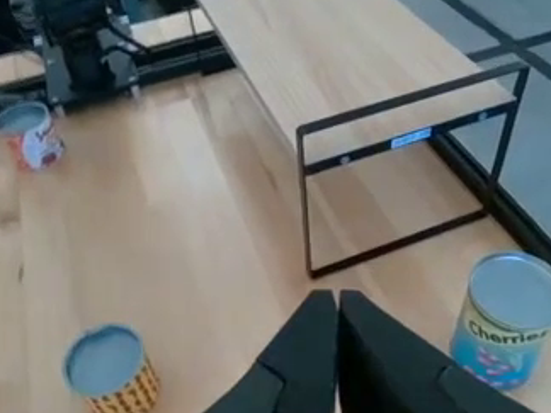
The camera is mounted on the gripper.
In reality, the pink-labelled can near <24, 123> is six centimetres wide.
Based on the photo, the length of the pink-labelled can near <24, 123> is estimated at eight centimetres.
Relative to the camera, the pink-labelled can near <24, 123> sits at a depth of sixty-six centimetres.
